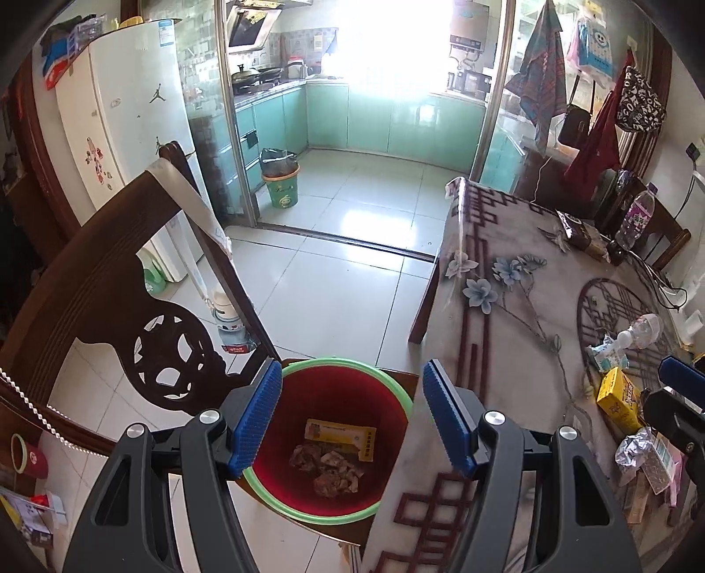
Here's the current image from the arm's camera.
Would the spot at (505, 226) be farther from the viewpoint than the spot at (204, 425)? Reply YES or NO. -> YES
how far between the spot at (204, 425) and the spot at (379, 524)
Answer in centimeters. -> 25 centimeters
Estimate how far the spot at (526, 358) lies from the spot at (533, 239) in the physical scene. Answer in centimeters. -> 30 centimeters
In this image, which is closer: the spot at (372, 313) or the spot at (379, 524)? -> the spot at (379, 524)
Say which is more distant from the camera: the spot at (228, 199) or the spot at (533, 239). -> the spot at (228, 199)
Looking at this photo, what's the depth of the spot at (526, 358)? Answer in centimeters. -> 31 centimeters
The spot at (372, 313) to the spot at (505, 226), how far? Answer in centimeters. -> 84 centimeters
